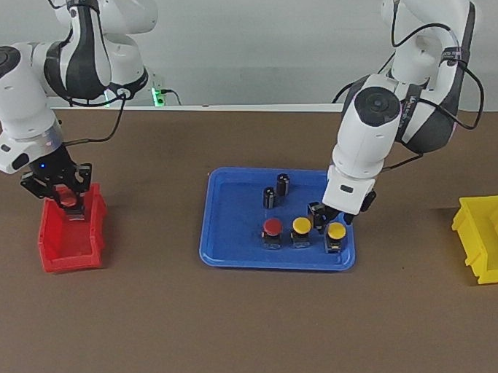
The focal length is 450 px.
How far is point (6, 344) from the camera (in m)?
0.859
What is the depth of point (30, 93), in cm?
72.2
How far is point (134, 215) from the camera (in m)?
1.037
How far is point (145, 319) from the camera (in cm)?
89.4
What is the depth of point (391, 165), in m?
1.137
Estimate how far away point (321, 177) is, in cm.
109.0
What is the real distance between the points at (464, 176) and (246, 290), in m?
0.617
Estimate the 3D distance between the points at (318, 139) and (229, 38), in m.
0.805
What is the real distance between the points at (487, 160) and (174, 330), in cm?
86.8
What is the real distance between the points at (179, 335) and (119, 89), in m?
0.740
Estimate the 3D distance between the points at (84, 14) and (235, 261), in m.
0.547
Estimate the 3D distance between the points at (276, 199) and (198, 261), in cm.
23.4
